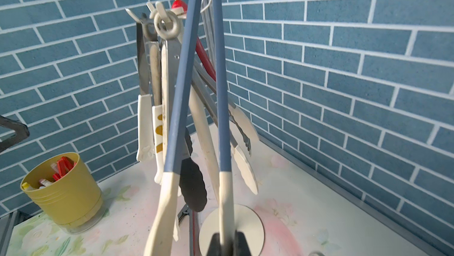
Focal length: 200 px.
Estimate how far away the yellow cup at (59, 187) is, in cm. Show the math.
True size ≈ 18.6 cm
Endpoints: (43, 162), (86, 228)
Apparent size = √((86 − 43)² + (228 − 162)²) = 79 px
Depth = focal length × true size / apparent size = 200 × 18.6 / 79 = 47.1 cm
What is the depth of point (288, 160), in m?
0.60
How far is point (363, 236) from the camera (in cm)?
40.6
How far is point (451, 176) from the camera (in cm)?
32.3
